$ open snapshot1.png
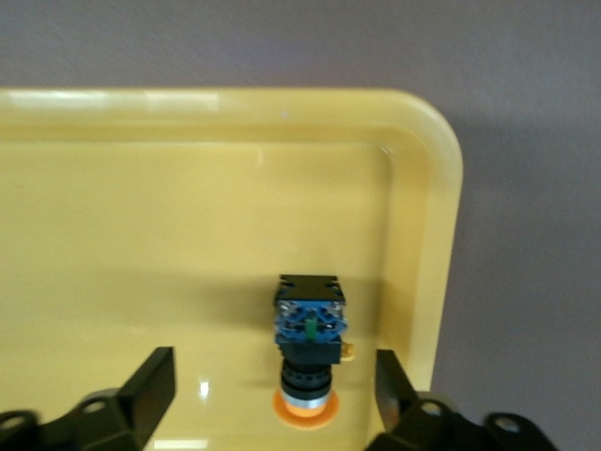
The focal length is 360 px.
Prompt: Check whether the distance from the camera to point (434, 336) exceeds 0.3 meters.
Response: Nope.

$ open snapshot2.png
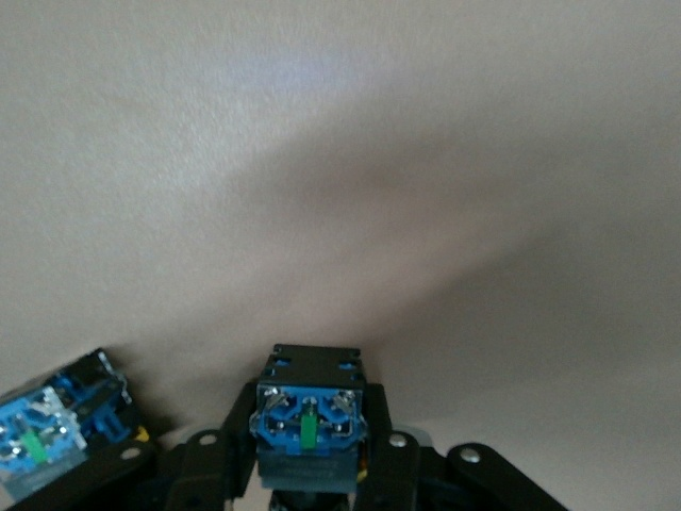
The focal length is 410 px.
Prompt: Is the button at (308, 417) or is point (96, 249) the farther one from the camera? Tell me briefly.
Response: Probably point (96, 249).

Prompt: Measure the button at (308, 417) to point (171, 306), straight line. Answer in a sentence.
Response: I get 0.068 meters.

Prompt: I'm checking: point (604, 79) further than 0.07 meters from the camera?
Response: Yep.

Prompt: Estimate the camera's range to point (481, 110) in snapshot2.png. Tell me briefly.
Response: 0.136 meters or so.

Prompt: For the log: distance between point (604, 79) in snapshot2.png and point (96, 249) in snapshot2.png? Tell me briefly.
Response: Looks like 0.185 meters.

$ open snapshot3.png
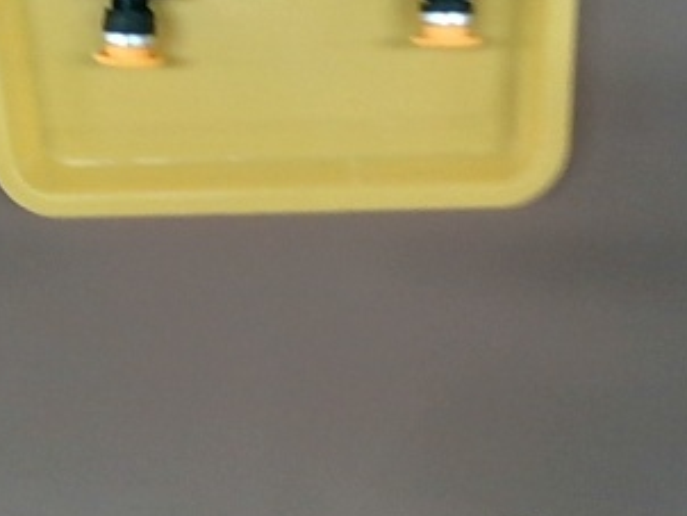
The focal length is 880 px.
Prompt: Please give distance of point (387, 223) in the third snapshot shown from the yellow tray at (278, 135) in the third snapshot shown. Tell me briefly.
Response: Approximately 0.087 meters.

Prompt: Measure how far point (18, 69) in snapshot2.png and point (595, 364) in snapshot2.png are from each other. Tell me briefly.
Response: Best guess: 0.230 meters.

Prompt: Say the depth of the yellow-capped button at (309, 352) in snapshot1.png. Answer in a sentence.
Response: The yellow-capped button at (309, 352) in snapshot1.png sits about 0.183 meters away.

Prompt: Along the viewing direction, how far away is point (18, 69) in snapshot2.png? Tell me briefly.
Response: Roughly 0.137 meters.

